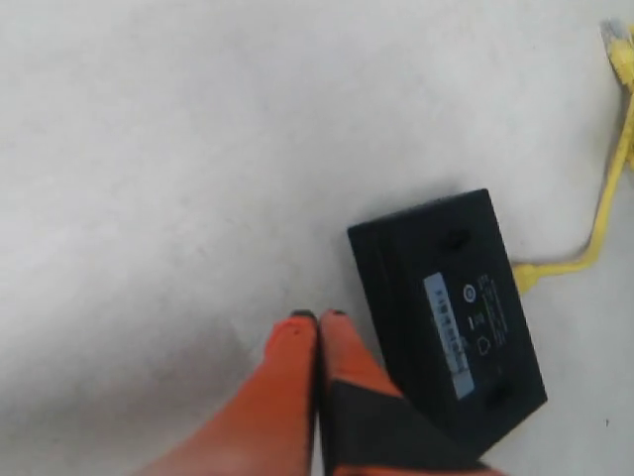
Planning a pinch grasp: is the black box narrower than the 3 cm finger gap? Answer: no
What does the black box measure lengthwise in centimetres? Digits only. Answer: 8.3
